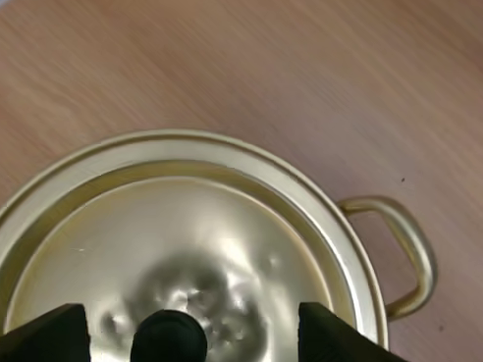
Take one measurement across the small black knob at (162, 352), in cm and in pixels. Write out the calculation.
Actual size ≈ 2.5 cm
Endpoints: (131, 352), (206, 352)
Size in the image = 206 − 131 = 75 px
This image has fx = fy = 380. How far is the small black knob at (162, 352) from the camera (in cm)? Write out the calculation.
Depth = focal length × actual size / size in the image = 380 × 2.5 / 75 = 12.7 cm
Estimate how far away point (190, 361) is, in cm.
12.2
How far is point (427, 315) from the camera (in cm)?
23.4
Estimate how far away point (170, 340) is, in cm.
12.2
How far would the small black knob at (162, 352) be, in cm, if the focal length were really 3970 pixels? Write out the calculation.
Depth = focal length × actual size / size in the image = 3970 × 2.5 / 75 = 132.3 cm
